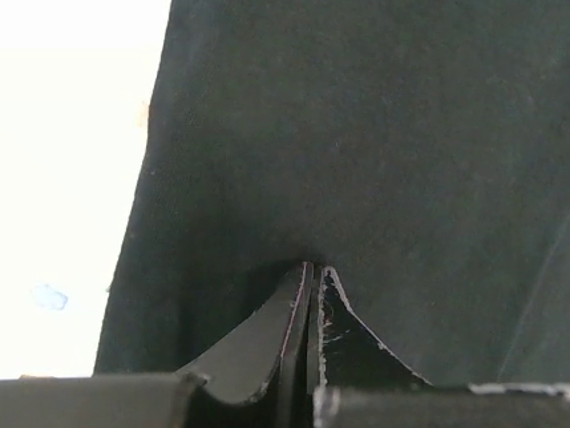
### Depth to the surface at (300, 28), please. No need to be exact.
Somewhere near 13 centimetres.

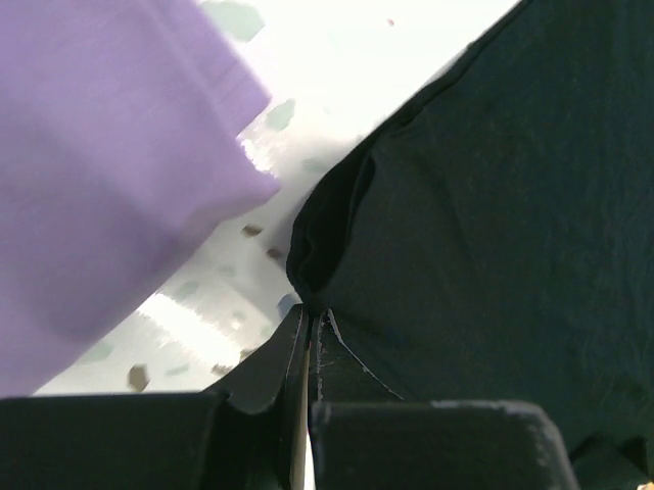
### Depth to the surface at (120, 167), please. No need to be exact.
Somewhere near 13 centimetres.

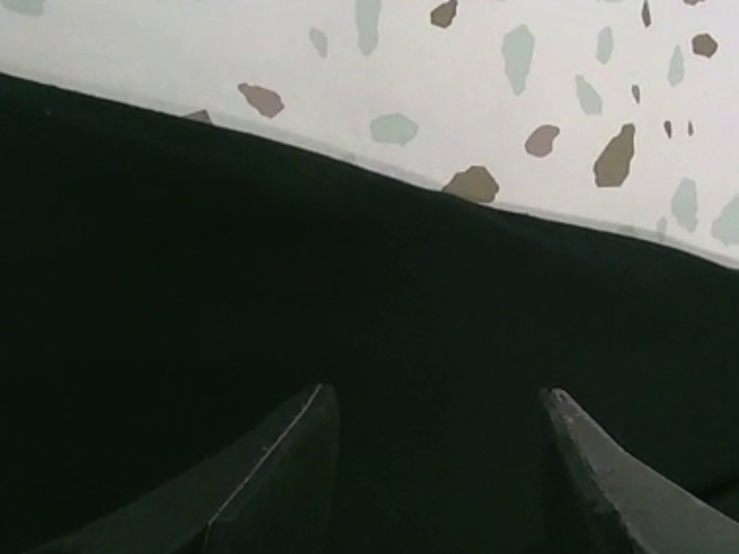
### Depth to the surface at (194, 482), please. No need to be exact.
Somewhere near 10 centimetres.

